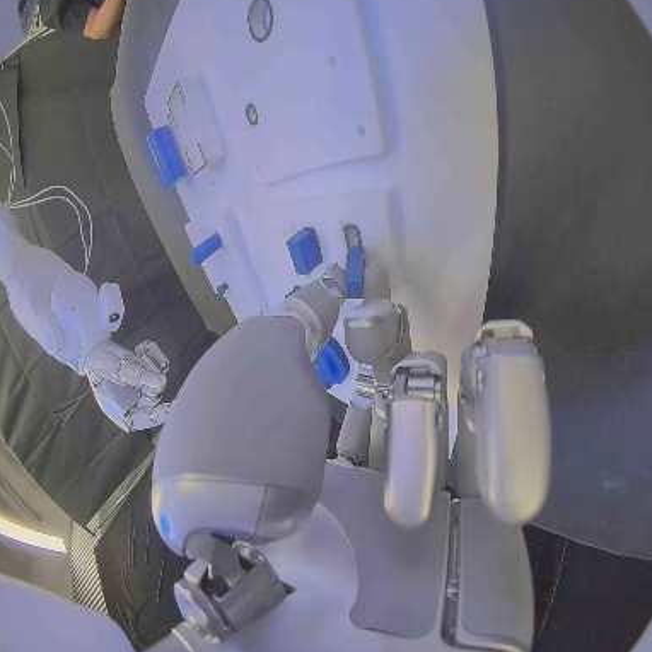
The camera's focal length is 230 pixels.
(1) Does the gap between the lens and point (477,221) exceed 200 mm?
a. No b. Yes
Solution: a
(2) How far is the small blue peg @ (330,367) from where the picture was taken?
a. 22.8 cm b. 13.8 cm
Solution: a
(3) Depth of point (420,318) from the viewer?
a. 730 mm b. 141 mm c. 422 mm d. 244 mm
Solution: b
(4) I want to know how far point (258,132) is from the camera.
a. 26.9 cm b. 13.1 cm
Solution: b
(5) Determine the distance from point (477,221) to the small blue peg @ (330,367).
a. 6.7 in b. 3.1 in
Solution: a
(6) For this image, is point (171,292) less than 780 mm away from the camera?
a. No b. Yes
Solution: a
